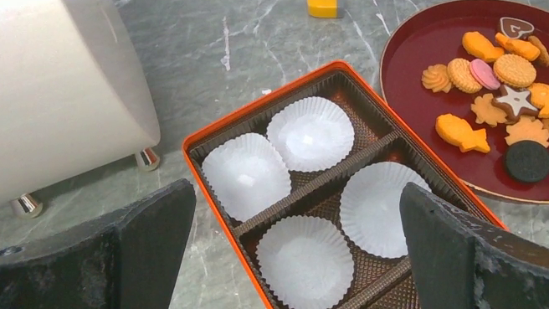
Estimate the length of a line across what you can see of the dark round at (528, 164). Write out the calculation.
Actual span ≈ 4.5 cm
Endpoints: (528, 141), (528, 182)
Span in the image = 182 - 141 = 41 px
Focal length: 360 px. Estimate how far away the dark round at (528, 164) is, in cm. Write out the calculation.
Distance = focal length × actual span / span in the image = 360 × 4.5 / 41 = 39.5 cm
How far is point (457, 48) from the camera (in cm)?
48.0
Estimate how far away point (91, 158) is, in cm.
30.8
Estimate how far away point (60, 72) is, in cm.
23.2
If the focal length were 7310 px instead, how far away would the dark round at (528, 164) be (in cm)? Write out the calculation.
Distance = focal length × actual span / span in the image = 7310 × 4.5 / 41 = 802.3 cm
